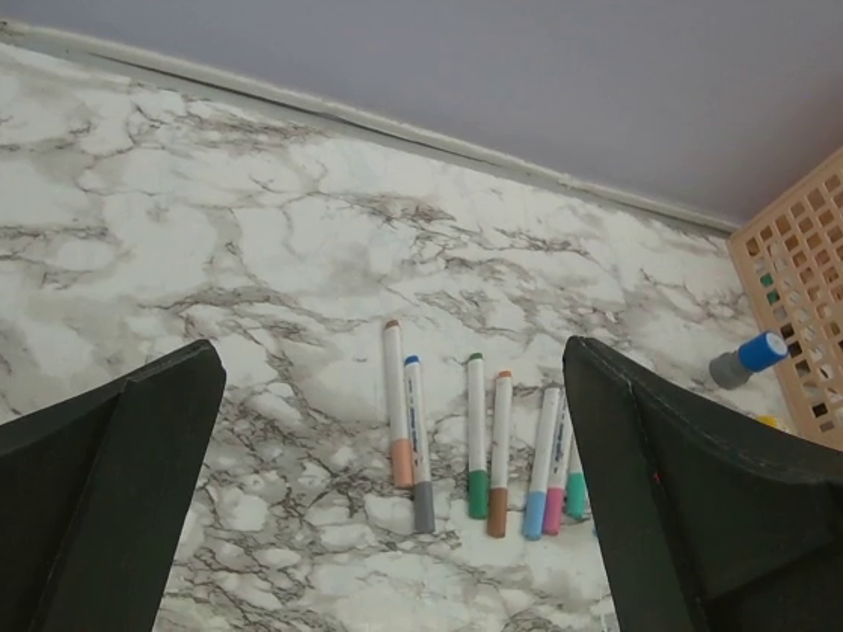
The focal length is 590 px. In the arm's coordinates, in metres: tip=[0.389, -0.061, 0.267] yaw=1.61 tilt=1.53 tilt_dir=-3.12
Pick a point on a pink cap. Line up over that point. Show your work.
Pink cap: at (557, 495)
Spot straight below the gripper: (253, 561)
Offset right in the image ≈ 0.201 m
Offset up in the image ≈ 0.053 m
Image right, in the arm's axes = (cos(yaw), sin(yaw)) = (cos(1.61), sin(1.61)) = (-0.039, 0.999)
Image up, in the arm's axes = (-sin(yaw), cos(yaw)) = (-0.999, -0.039)
Move = offset right × image right + offset up × image up = 0.201 × (-0.039, 0.999) + 0.053 × (-0.999, -0.039) = (-0.061, 0.199) m
Target = tip + move = (0.389, -0.061) + (-0.061, 0.199) = (0.328, 0.138) m
Length of the move = √((-0.061)² + 0.199²) = 0.208 m
Lined up already (within 0.02 m)? 0.208 ≥ 0.02, so no
